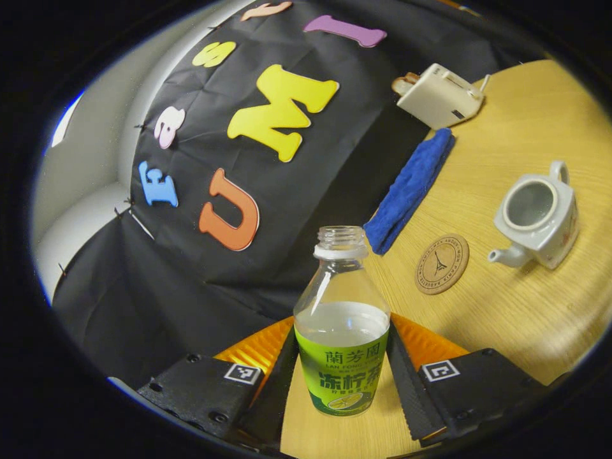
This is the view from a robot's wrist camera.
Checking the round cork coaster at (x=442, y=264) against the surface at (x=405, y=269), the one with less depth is the round cork coaster at (x=442, y=264).
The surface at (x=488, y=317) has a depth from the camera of 9.8 cm.
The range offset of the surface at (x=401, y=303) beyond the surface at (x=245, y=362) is 14.8 cm.
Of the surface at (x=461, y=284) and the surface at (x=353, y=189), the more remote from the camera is the surface at (x=353, y=189).
